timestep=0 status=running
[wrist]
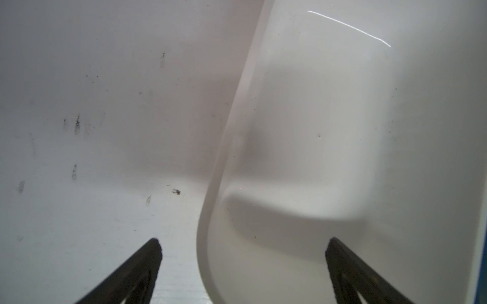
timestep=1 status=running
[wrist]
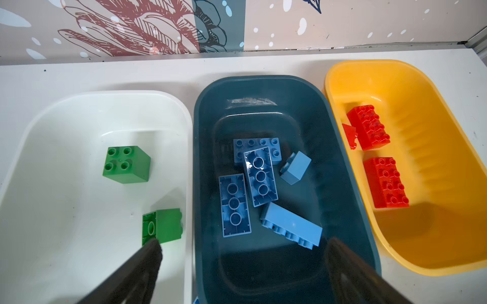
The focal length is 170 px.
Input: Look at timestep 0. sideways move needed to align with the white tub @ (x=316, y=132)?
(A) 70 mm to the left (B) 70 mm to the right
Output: B
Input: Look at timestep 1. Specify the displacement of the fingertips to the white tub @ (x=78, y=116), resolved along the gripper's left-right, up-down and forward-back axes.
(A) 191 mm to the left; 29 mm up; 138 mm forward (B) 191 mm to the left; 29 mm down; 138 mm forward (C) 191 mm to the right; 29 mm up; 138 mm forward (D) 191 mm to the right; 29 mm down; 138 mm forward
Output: A
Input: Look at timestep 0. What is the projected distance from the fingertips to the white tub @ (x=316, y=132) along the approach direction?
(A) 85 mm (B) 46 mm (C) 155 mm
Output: A
